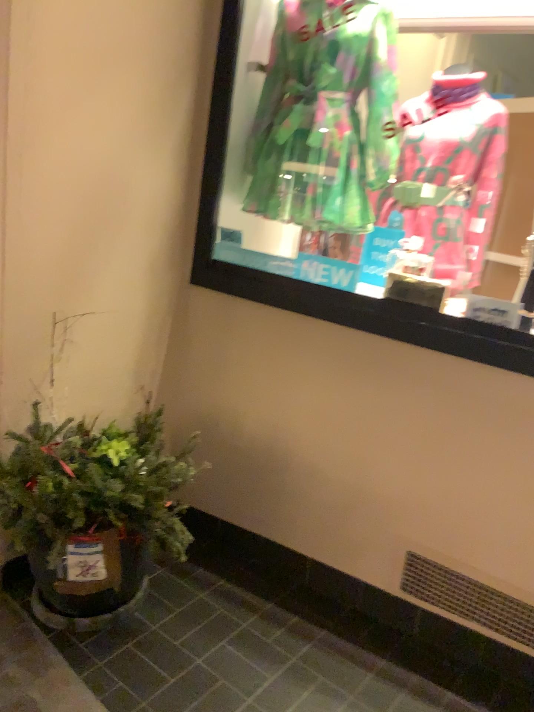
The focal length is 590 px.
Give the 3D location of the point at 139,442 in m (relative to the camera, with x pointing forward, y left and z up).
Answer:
(1.89, 0.41, -0.30)

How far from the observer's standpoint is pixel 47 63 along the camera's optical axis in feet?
5.28

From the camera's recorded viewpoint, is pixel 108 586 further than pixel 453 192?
No

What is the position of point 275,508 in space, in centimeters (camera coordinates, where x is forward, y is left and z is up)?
(215, -3, -59)

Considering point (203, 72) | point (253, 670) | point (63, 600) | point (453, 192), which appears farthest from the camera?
point (453, 192)

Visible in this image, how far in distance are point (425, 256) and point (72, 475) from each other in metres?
1.42

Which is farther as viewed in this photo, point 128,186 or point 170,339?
point 170,339

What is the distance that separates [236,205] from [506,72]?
8.35 feet

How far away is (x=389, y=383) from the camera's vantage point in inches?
71.8

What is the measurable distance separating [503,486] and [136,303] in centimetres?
132

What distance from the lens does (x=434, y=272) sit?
215cm

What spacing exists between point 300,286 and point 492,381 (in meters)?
0.68

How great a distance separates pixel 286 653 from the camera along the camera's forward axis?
1760mm

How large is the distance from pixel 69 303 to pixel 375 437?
1.06 m

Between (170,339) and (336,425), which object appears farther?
(170,339)

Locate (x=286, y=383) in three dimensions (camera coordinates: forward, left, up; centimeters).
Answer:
(204, -7, -12)

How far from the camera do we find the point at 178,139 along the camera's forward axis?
201 cm

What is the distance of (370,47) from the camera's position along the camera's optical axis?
190 cm

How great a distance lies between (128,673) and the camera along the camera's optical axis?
1.66m

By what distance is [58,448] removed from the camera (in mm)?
1809

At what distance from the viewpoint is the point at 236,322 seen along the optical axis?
6.97ft

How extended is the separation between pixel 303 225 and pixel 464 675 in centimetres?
148

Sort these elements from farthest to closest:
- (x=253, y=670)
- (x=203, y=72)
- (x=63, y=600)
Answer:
(x=203, y=72) > (x=63, y=600) > (x=253, y=670)
